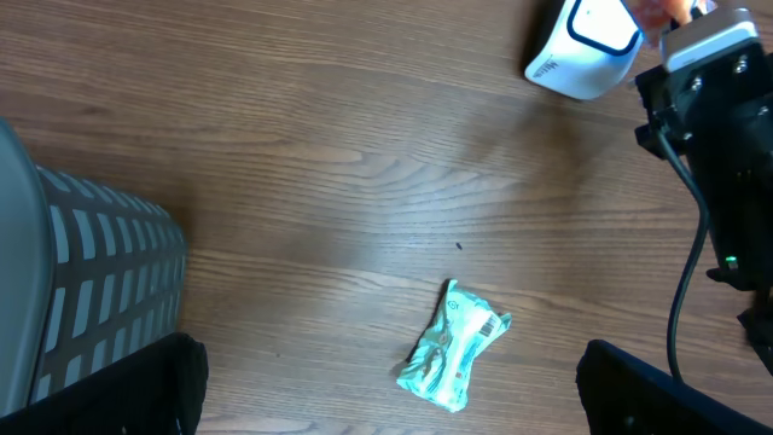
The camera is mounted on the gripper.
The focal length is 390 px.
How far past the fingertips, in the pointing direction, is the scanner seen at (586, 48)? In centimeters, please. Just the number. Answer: 33.8
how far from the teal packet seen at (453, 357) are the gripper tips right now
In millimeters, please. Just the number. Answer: 319
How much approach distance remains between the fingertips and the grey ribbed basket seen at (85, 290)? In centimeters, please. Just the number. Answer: 8.0
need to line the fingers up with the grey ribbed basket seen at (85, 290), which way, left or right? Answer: left
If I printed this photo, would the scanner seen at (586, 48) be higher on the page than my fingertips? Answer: yes
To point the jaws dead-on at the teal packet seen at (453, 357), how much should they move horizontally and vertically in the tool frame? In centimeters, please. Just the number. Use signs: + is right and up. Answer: 6.4, -22.3
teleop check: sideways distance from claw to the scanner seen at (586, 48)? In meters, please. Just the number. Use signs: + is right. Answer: 0.189
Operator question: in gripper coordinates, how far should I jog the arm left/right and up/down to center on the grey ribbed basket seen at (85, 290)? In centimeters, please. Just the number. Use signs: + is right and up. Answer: -14.4, -4.0
